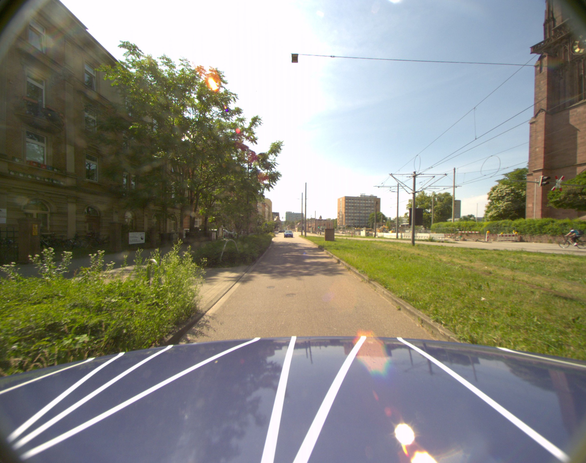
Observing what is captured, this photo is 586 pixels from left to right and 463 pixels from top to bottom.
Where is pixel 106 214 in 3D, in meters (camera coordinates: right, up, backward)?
(-16.00, 1.63, -17.59)

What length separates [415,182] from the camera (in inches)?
796

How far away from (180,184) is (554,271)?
20519 millimetres

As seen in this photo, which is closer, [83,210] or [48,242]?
[48,242]

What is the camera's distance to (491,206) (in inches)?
2014

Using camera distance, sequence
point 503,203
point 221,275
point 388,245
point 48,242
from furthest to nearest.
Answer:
point 503,203 > point 388,245 > point 48,242 > point 221,275

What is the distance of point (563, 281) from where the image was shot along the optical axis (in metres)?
6.87

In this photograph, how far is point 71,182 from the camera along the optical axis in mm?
14541

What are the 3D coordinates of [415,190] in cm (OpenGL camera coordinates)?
(1195, 423, -2026)

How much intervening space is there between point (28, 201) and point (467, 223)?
50.8m

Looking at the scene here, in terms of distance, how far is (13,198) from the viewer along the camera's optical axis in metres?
11.6

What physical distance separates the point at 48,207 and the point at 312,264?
1757cm

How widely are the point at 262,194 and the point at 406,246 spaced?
16471 millimetres

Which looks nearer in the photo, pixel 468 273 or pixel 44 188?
pixel 468 273

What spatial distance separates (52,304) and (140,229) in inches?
888

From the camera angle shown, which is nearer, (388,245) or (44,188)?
(44,188)

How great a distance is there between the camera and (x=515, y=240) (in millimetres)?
26854

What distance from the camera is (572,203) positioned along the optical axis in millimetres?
20856

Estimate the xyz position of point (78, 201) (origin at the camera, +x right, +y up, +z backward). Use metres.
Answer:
(-15.96, 2.41, -15.20)

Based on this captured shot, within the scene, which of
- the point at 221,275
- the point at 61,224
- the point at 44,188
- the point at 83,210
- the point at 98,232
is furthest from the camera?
the point at 98,232

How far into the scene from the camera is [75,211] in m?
14.9

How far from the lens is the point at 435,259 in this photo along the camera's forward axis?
38.5ft

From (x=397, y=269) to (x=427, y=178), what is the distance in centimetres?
1743
